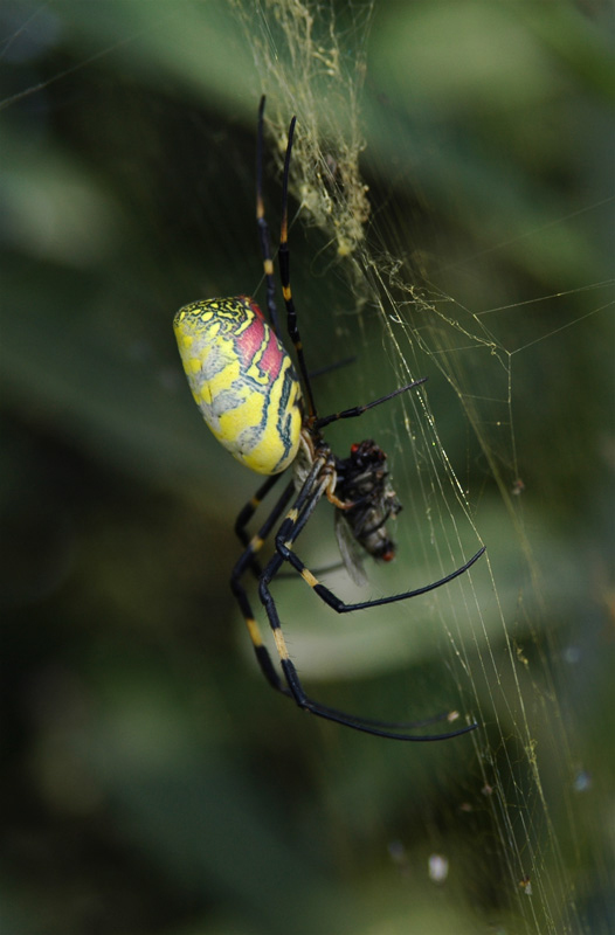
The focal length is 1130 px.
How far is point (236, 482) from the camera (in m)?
0.120
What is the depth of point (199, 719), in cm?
12.1
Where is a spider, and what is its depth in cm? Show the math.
Location: (290, 438)
Edges: (262, 102), (370, 733)
Span in pixels = √((370 - 262)² + (733 - 102)²) = 640 px
Physical span ≈ 5.1 cm
Distance from the camera = focal length · physical span / span in pixels = 1130 · 5.1 / 640 = 9.0 cm
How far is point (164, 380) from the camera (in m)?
0.123
